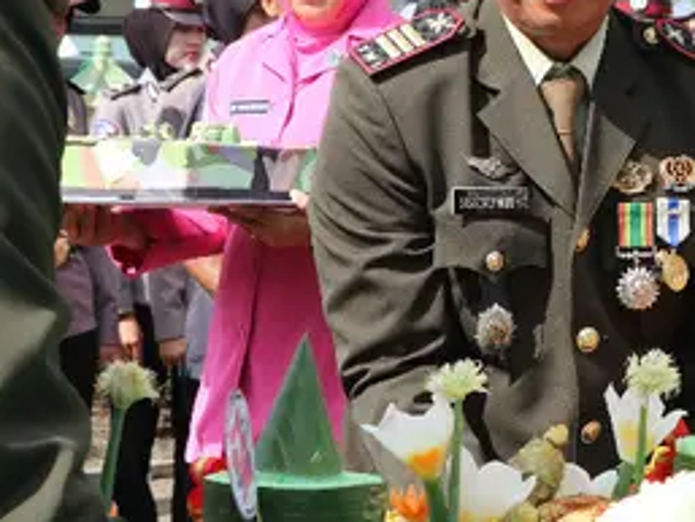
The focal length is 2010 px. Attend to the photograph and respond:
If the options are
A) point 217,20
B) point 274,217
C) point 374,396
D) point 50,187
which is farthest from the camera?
point 217,20

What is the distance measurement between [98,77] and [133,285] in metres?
1.95

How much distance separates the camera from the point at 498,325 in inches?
123

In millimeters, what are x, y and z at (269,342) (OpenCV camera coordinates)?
(-162, 171, 4287)

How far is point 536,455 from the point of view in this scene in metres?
2.53

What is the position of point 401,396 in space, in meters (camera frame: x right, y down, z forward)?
(0.08, 0.20, 3.03)

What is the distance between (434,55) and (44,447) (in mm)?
2011

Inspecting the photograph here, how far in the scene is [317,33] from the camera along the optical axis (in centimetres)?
487

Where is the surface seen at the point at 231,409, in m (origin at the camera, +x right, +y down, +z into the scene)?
(-0.12, 0.16, 2.16)

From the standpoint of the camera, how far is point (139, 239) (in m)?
4.18

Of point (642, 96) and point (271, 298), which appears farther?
point (271, 298)

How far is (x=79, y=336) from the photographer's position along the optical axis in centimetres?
720

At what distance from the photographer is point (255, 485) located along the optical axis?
2.17 meters

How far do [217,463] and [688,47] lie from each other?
1321mm

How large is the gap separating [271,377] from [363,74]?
1141 mm

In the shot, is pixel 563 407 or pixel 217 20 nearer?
pixel 563 407

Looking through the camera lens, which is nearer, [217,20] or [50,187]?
[50,187]

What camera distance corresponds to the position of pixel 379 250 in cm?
316

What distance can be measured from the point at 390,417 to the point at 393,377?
69cm

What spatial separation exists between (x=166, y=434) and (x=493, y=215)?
296 inches

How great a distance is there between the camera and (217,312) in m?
4.42

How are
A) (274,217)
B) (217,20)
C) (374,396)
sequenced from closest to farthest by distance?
1. (374,396)
2. (274,217)
3. (217,20)

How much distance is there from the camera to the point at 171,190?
147 inches
